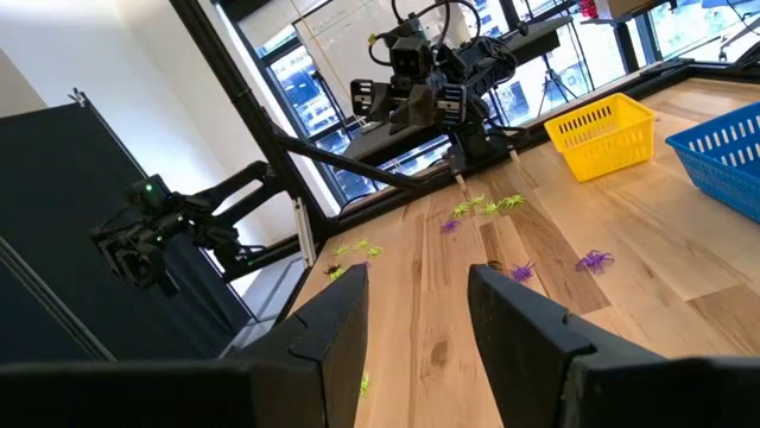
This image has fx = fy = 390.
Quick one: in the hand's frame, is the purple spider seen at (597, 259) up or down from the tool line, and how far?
down by 11.5 centimeters
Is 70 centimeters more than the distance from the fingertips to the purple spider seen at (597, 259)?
yes
